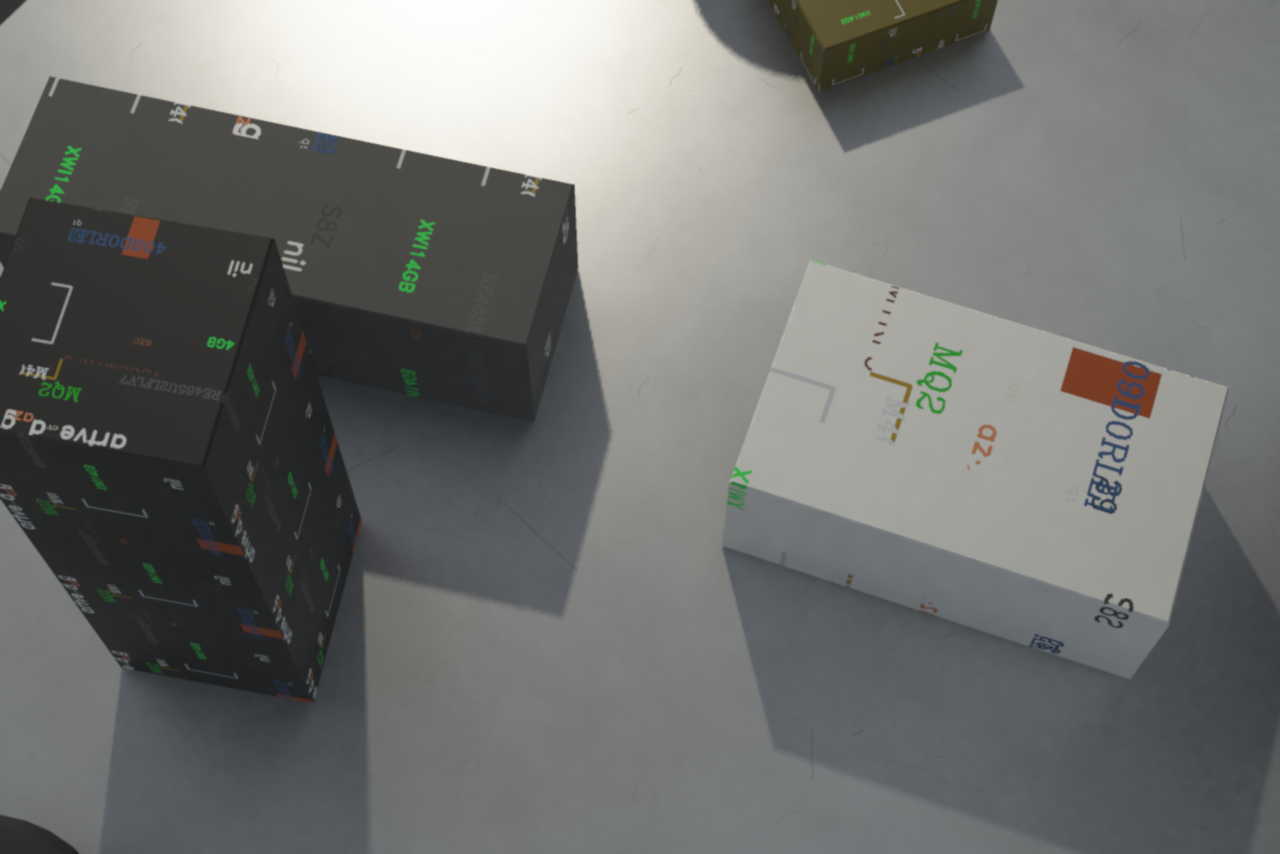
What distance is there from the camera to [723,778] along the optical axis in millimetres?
715

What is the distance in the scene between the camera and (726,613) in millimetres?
741

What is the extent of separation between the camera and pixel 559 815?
709mm

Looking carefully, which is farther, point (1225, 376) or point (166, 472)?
point (1225, 376)

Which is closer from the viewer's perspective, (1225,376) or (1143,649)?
(1143,649)

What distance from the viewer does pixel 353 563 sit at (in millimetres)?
748

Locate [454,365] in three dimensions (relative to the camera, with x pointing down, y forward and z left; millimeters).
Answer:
(-23, 743, 68)

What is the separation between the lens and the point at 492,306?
72.2cm

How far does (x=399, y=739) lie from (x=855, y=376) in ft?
0.68

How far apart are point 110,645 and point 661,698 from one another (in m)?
0.19

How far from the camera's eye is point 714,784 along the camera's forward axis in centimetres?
71.4

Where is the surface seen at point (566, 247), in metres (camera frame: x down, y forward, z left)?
(-0.067, 0.757, 0.027)

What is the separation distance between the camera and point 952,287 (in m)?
0.80

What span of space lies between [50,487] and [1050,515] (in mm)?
329

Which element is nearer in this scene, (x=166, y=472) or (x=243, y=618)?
(x=166, y=472)

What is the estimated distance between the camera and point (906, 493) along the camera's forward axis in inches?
27.41

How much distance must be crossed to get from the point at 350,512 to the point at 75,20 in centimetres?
26.8
